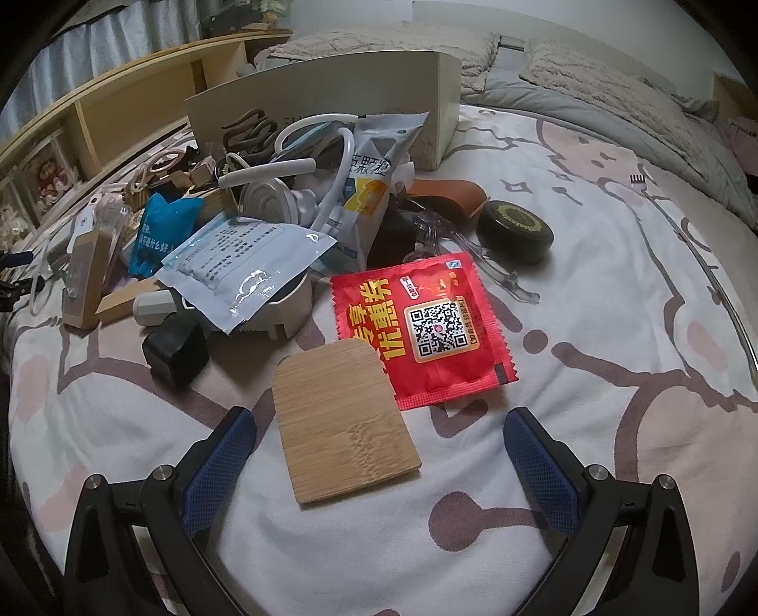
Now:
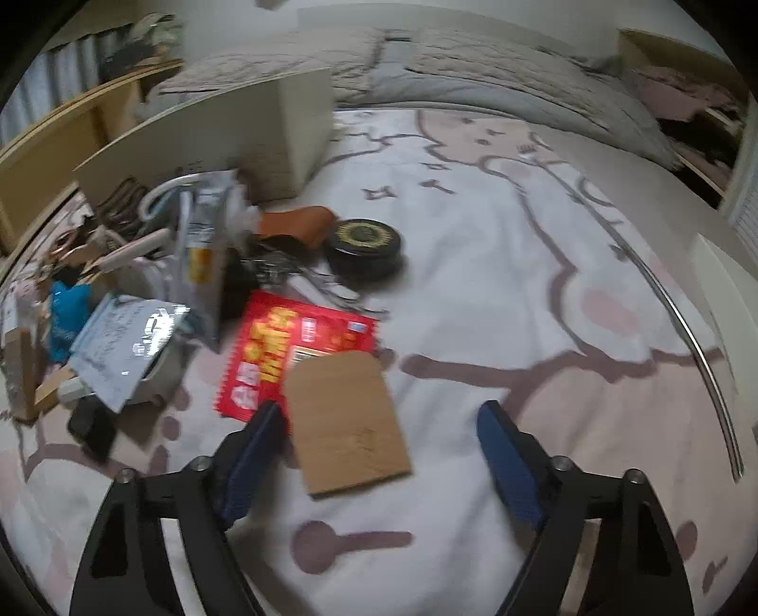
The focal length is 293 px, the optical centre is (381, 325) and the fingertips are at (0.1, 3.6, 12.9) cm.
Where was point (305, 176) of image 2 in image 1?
[441, 154]
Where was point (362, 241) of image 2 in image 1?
[519, 222]
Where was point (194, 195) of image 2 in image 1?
[354, 133]
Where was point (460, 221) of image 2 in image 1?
[590, 231]
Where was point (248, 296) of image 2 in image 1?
[403, 246]
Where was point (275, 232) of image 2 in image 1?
[432, 193]
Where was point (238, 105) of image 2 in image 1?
[390, 66]
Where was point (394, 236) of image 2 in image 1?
[544, 226]
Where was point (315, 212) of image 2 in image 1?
[468, 185]
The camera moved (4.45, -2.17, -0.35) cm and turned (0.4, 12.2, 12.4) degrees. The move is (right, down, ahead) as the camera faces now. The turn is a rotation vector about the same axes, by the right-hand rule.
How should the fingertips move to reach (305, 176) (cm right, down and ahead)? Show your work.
Same point in image 1: (441, 154)
Lens distortion: too large to triangulate
Estimated depth ~ 25.7 cm
Right of the camera ~ -7.6 cm
Down from the camera ~ -14.9 cm
From the fingertips = (right, down, depth) - fingertips = (-7.6, -14.9, 25.7) - (0.1, 3.6, 12.9) = (-7.7, -18.5, 12.8) cm
Between the fingers? no
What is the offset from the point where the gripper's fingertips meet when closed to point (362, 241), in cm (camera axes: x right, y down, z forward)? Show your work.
Same point in image 1: (519, 222)
Lens distortion: too large to triangulate
Estimated depth ~ 16.8 cm
Right of the camera ~ -1.1 cm
Down from the camera ~ -5.0 cm
From the fingertips = (right, down, depth) - fingertips = (-1.1, -5.0, 16.8) - (0.1, 3.6, 12.9) = (-1.2, -8.6, 3.9) cm
Between the fingers? no
